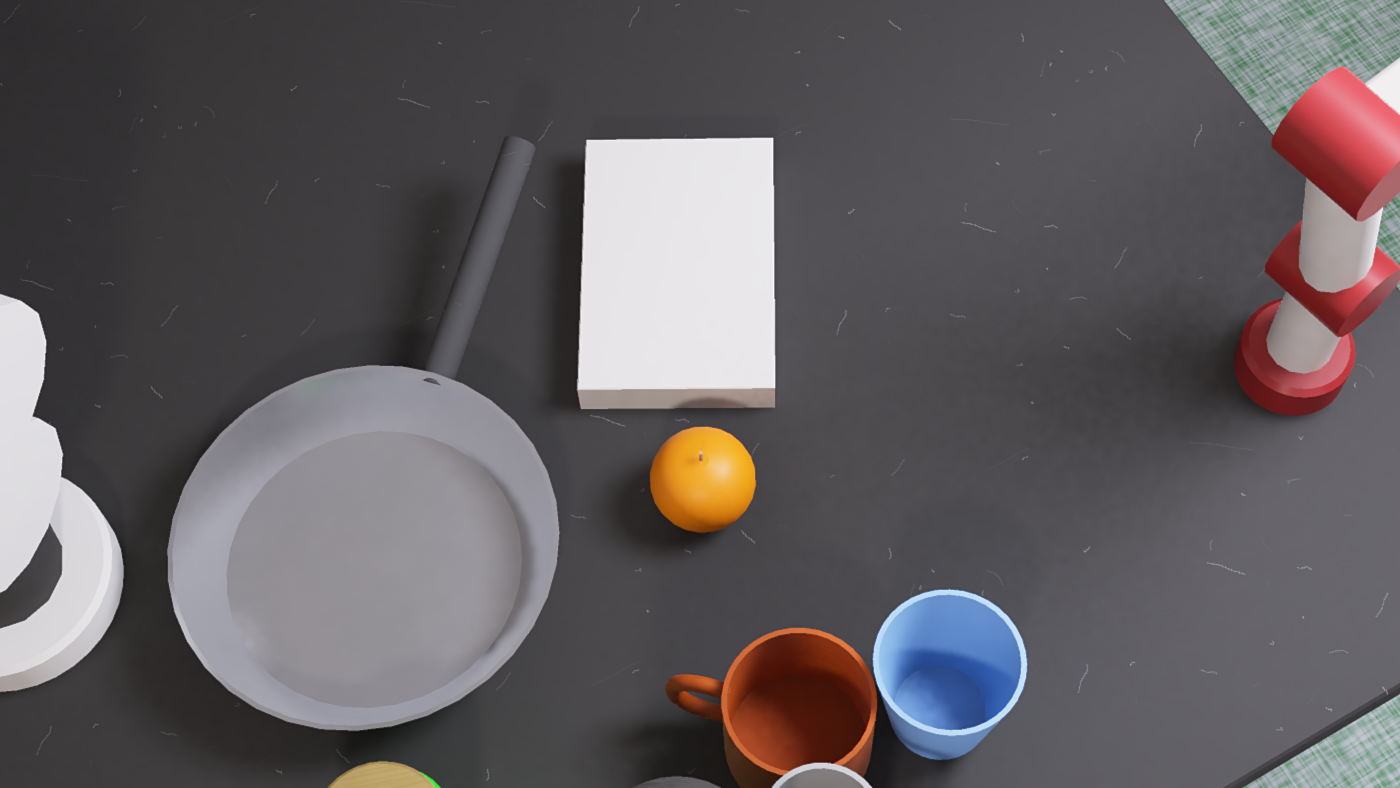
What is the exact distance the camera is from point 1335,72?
1.128m

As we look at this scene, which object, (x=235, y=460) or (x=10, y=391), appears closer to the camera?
(x=10, y=391)

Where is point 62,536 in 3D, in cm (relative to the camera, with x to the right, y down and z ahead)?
(-39.5, 8.8, 137.8)

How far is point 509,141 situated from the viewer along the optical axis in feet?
4.748

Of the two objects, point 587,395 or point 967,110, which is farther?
point 967,110

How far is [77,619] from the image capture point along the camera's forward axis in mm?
1354

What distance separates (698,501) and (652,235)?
203mm

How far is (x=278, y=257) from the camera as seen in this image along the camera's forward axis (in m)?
1.500

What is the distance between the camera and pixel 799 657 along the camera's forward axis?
1.328 m

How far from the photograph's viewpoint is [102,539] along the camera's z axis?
137.6cm

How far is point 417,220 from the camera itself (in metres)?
1.509

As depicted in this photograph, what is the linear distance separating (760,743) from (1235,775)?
283 mm

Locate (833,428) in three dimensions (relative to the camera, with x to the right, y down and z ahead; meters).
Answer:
(0.086, 0.022, 1.432)

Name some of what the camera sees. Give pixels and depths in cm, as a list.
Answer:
- mug [788, 706]: 134.8 cm
- box [677, 274]: 145.0 cm

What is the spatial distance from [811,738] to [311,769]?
0.302 metres

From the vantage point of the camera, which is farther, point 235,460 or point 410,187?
point 410,187

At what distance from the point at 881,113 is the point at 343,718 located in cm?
55.4

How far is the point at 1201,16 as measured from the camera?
232.3cm
